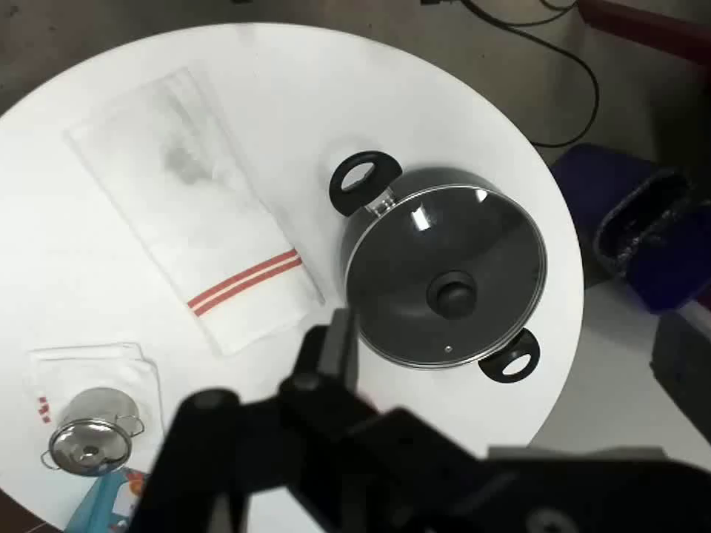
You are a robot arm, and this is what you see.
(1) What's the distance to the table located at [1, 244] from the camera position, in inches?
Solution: Somewhere near 26.1in.
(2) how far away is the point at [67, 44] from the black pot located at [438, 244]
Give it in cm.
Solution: About 111.5cm.
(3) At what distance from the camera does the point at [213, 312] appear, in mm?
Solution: The depth is 720mm.
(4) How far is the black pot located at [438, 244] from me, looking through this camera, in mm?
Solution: I'd estimate 598mm.
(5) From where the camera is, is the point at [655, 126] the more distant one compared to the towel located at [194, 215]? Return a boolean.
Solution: True
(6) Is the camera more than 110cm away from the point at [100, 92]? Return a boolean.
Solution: False
